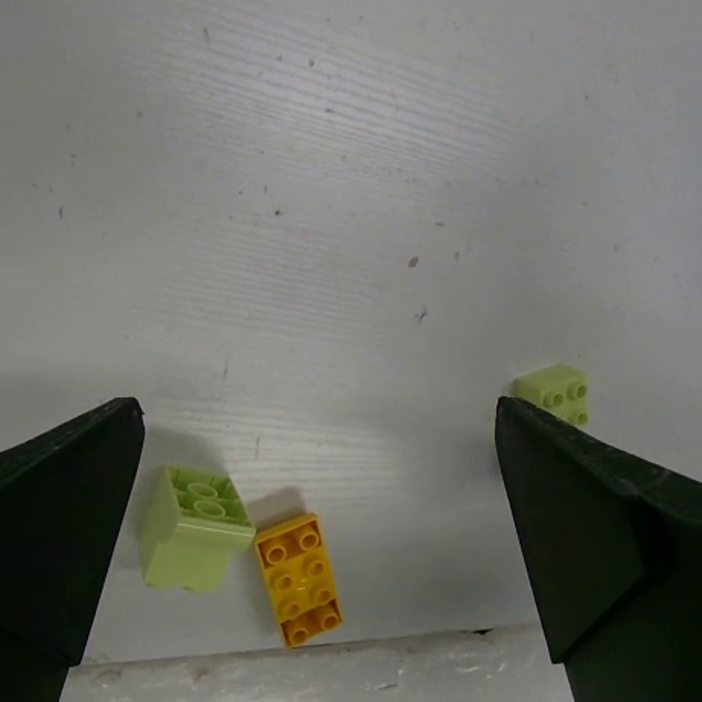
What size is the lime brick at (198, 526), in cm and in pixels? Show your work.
Actual size ≈ 4.9 cm
Edge pixels: (184, 588), (210, 474)
Size in the image = √((210 - 184)² + (588 - 474)²) = 117 px
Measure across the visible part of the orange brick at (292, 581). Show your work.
Actual size ≈ 3.2 cm
Edge pixels: (265, 589), (331, 570)
Size in the image = √((331 - 265)² + (589 - 570)²) = 69 px
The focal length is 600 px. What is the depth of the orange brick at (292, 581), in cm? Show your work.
Depth = focal length × actual size / size in the image = 600 × 3.2 / 69 = 27.8 cm
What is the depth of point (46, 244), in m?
0.223
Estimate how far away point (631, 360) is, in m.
0.355
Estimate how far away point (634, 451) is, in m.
0.374
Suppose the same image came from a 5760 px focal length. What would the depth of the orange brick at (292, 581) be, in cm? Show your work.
Depth = focal length × actual size / size in the image = 5760 × 3.2 / 69 = 267.1 cm
